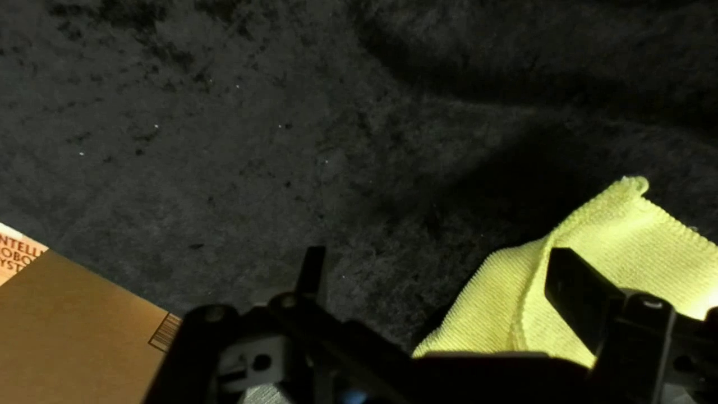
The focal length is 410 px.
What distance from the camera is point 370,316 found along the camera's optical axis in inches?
9.58

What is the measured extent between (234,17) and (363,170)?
86 millimetres

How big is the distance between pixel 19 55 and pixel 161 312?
23.76 inches

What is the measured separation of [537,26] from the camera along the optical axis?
0.161 m

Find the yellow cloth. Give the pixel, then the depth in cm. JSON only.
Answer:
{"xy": [667, 247], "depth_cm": 17.0}

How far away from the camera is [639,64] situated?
0.539ft

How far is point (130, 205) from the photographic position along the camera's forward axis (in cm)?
22.0

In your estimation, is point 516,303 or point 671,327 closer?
point 671,327

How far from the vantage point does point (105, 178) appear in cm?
21.4

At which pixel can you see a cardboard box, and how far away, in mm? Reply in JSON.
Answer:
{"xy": [79, 336], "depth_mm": 590}

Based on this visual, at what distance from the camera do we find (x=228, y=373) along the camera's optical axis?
10.4 cm

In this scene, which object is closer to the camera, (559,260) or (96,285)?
(559,260)

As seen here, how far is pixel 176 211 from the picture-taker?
219mm

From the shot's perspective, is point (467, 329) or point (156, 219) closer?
point (467, 329)

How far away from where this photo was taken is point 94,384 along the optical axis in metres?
0.561

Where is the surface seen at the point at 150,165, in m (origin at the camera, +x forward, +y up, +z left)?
(0.207, 0.020, 0.106)

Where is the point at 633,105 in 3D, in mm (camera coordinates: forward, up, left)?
(172, 41, -114)

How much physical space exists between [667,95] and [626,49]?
2.7cm

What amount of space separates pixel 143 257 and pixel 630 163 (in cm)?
25.6
